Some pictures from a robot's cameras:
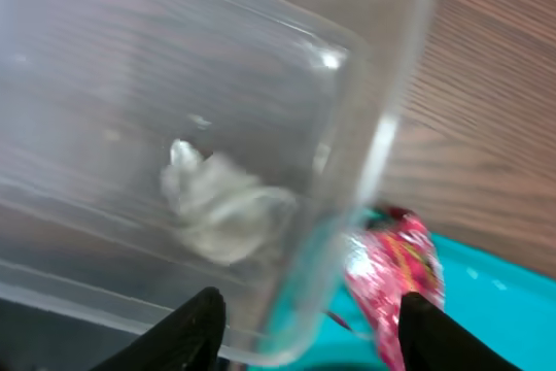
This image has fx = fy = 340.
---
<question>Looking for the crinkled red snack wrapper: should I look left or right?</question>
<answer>Right</answer>
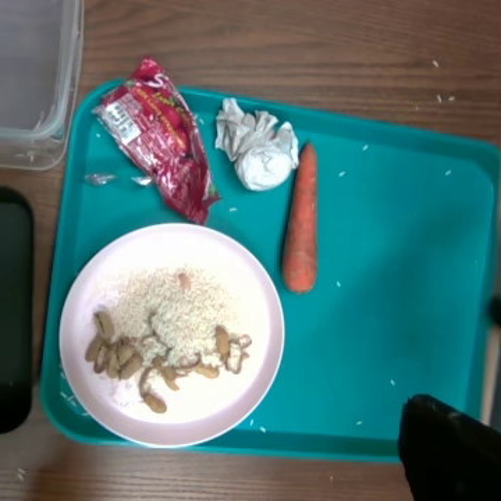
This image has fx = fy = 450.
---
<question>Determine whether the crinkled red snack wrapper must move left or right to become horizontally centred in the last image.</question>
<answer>Right</answer>
